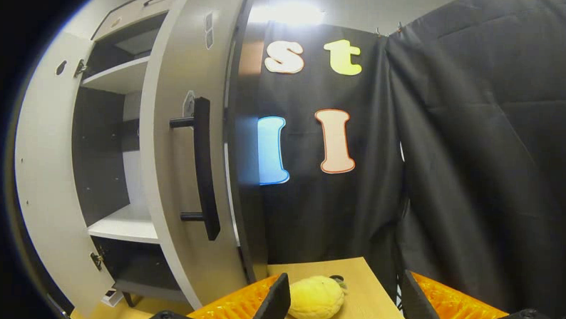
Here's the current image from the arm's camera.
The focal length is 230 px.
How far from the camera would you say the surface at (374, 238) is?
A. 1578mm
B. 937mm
B.
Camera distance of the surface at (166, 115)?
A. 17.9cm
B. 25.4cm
A.
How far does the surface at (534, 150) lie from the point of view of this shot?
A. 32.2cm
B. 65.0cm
A.
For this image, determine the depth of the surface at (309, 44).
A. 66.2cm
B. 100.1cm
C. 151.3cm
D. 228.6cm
B.
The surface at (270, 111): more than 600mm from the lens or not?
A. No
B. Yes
B.
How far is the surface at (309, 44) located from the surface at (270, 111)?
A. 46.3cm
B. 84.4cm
A.
